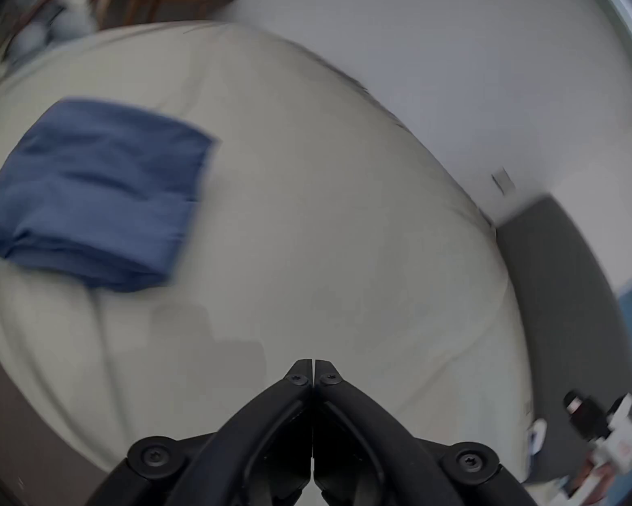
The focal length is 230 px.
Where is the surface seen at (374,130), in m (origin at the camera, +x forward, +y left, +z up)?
(0.678, -0.191, 0.405)

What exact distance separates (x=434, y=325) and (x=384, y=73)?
1.25m

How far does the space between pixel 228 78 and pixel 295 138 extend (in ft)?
0.69

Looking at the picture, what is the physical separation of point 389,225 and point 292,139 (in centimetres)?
23.3

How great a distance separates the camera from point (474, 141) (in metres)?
1.02

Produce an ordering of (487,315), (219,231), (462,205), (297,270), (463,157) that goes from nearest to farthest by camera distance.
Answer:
(219,231) < (297,270) < (487,315) < (462,205) < (463,157)

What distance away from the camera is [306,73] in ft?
2.11

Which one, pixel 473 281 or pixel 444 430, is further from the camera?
pixel 473 281

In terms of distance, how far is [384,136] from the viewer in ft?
2.33

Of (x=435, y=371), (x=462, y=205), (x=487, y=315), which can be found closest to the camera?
(x=435, y=371)

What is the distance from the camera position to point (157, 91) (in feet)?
0.81

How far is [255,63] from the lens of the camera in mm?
475

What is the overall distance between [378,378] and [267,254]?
19.2 centimetres

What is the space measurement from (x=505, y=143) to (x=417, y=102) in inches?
22.74

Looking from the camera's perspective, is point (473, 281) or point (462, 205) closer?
point (473, 281)

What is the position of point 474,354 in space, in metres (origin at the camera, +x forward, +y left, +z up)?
(0.388, -0.340, -0.216)

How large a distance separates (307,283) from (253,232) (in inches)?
3.14

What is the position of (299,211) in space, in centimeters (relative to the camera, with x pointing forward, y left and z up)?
(29.5, 2.1, 5.3)

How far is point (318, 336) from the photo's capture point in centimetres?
22.6

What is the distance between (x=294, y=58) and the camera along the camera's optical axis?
69.6 centimetres

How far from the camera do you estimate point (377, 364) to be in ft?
0.81

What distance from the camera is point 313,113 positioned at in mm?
480
